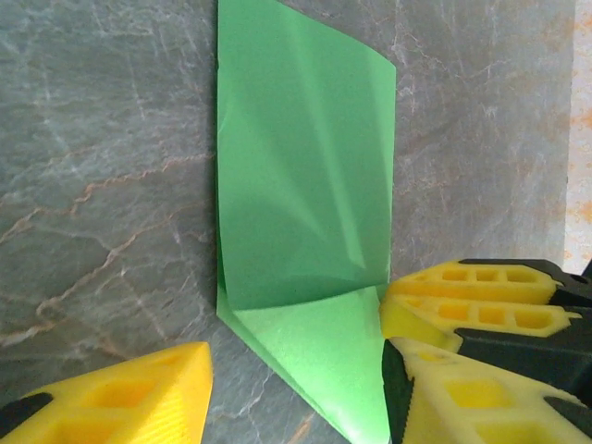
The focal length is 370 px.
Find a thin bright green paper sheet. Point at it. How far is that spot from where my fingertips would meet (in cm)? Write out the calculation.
Where the fingertips would meet: pixel (296, 357), depth ≈ 9.4 cm
Thin bright green paper sheet: pixel (307, 92), depth ≈ 13.1 cm
Forward = object depth − fingertip depth = 13.1 − 9.4 = 3.7 cm
Right of the fingertips ≈ 0.5 cm
Down from the fingertips ≈ -8.1 cm
Straight-line distance = √(forward² + right² + down²) = √(3.7² + 0.5² + (-8.1)²) = 8.9 cm
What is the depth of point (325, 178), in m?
0.14
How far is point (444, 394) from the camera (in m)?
0.06
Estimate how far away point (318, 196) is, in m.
0.14
